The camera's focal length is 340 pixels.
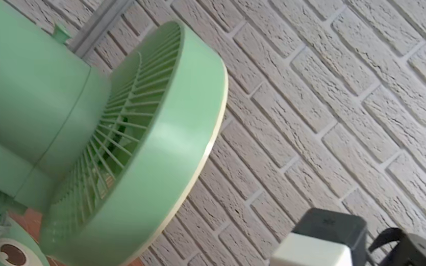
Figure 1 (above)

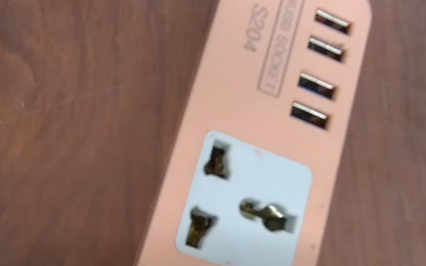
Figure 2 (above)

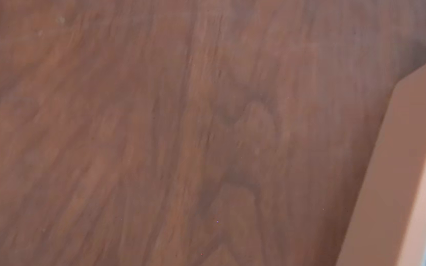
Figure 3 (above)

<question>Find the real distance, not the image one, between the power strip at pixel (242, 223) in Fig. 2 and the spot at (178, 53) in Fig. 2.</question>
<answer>0.071 metres</answer>
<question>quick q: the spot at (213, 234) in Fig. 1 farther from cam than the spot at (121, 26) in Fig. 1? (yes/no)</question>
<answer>no</answer>
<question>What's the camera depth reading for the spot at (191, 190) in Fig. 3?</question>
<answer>0.122 metres</answer>
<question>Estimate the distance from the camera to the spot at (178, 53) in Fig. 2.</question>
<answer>0.138 metres</answer>
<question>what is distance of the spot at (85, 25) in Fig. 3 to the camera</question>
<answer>0.133 metres</answer>
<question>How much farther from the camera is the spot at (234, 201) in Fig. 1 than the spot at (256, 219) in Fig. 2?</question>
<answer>0.595 metres</answer>
